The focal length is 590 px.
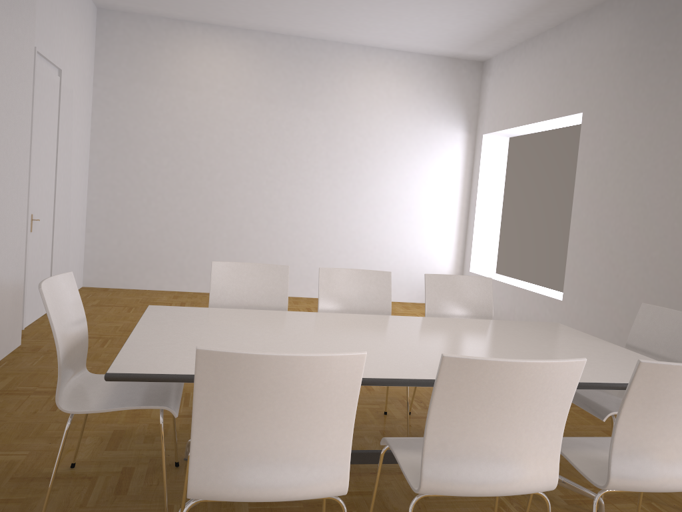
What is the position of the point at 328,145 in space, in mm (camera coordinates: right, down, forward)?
(-168, -1346, 8067)

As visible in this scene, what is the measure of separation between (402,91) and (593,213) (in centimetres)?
348

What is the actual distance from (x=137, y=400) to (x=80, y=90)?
5.46 m

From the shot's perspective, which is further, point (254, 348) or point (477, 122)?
point (477, 122)

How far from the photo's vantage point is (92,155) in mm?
7475

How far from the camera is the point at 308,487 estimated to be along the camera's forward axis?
1.73 metres

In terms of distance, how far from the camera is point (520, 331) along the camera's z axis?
323 centimetres

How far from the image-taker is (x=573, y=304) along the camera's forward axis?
5.93 metres

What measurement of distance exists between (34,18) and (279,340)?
3.57 meters

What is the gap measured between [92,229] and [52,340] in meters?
2.88

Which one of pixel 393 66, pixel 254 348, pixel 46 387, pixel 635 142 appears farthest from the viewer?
pixel 393 66

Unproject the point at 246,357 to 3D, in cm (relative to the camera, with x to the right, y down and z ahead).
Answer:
(-25, 30, 158)

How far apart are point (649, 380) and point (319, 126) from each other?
6588 mm

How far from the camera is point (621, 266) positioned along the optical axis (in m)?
5.26

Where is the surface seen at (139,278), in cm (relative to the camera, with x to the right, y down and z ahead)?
(-263, 45, 771)

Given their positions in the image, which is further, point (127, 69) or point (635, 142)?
point (127, 69)

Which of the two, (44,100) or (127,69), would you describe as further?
(127,69)

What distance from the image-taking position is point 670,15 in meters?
4.88

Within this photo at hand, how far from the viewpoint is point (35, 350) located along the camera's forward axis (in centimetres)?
462

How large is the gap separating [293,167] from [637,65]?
4.31 meters

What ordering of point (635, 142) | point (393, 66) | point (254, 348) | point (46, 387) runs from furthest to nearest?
point (393, 66) > point (635, 142) > point (46, 387) > point (254, 348)

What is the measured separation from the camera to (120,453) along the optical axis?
9.73 ft

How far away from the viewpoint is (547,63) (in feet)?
22.1
